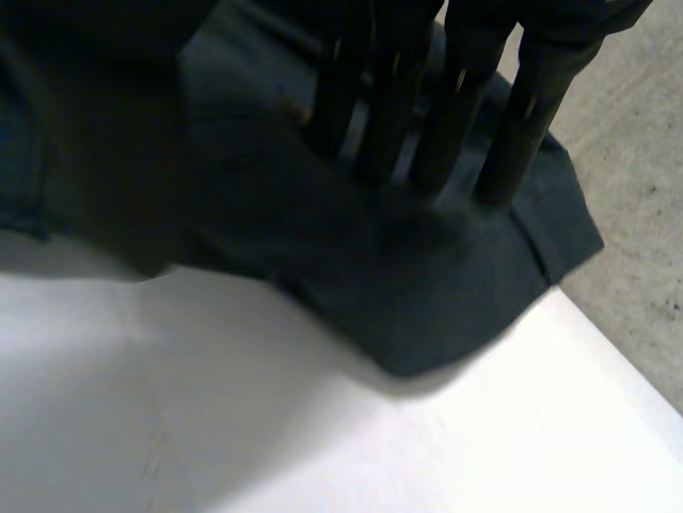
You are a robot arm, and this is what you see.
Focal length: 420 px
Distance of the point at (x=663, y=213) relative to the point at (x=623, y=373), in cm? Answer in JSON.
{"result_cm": 19.0}
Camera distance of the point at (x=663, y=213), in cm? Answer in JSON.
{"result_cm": 47.6}
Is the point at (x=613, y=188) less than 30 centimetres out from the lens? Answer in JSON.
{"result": false}
